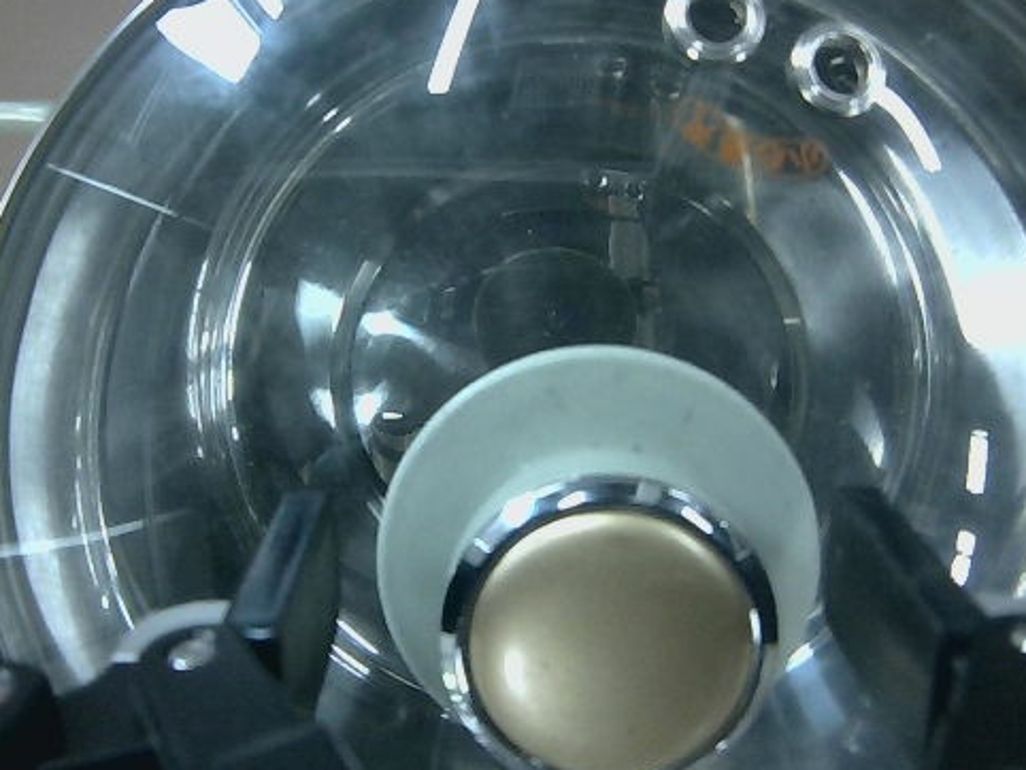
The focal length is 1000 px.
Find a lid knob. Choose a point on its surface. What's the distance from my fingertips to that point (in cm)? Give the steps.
Where the fingertips would meet: pixel (580, 536), depth: about 15.9 cm
Lid knob: pixel (607, 641), depth: about 13.0 cm
Forward = object depth - fingertip depth = 13.0 - 15.9 = -2.9 cm
Right of the fingertips: about 0.1 cm
Down from the fingertips: about 0.7 cm
Total distance = sqrt(forward^2 + right^2 + down^2) = sqrt((-2.9)^2 + 0.1^2 + 0.7^2) = 3.0 cm
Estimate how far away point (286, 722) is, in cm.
8.7
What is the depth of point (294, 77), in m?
0.183
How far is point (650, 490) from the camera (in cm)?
13.1
